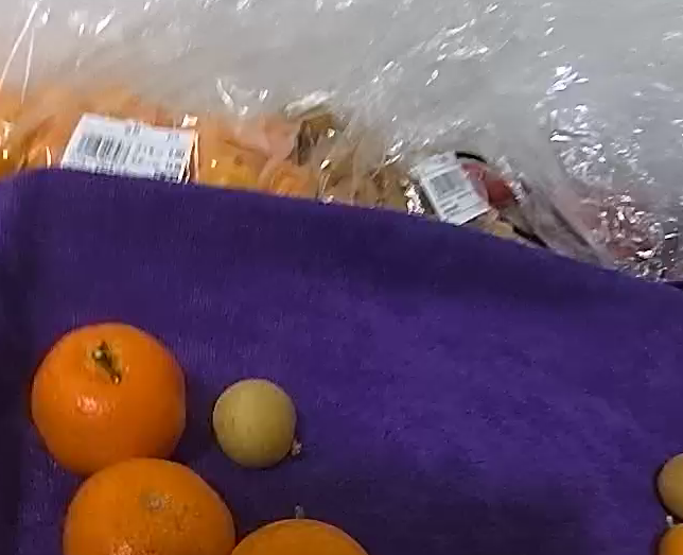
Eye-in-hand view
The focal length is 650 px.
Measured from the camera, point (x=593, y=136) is 36.0 centimeters away.
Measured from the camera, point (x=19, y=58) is 27.5 centimeters away.
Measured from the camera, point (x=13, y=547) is 13.3 centimeters away.
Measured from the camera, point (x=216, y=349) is 21.8 centimeters away.
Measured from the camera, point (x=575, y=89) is 35.7 centimeters away.
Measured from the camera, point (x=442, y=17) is 34.6 centimeters away.
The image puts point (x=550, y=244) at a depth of 32.5 centimeters.
